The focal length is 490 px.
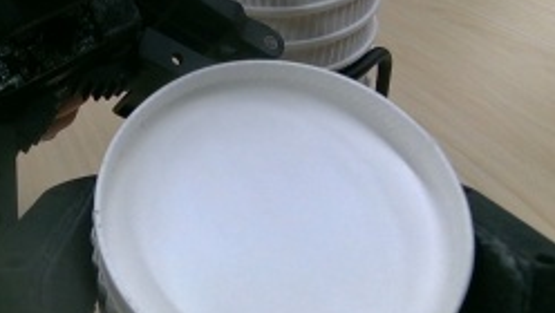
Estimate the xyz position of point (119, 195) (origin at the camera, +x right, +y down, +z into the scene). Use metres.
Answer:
(-0.024, 0.006, 0.072)

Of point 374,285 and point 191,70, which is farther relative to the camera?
point 191,70

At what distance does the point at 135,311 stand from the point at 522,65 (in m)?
0.42

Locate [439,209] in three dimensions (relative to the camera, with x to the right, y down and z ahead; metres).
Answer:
(0.026, 0.009, 0.082)

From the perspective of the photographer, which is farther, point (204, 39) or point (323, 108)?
point (204, 39)

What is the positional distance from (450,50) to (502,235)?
38.1 cm

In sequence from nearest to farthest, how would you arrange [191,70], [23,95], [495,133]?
[23,95]
[191,70]
[495,133]

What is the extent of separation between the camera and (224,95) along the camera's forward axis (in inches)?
3.33

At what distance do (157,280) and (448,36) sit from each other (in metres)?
0.43

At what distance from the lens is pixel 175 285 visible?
66mm

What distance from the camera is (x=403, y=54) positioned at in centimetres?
43.3

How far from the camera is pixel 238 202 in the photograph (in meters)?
0.07

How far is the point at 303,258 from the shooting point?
0.238 ft

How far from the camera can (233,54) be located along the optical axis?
0.507ft

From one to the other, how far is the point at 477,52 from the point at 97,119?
321 mm

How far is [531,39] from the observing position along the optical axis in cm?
43.6

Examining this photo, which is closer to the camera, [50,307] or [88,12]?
[50,307]

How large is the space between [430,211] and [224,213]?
0.03 m

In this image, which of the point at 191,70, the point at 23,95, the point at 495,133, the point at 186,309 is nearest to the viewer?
the point at 186,309

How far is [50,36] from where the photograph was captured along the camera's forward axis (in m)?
0.11

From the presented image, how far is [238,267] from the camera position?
0.07m

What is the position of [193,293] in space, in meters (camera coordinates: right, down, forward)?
(-0.012, 0.019, 0.066)

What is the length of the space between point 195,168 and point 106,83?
0.07 metres
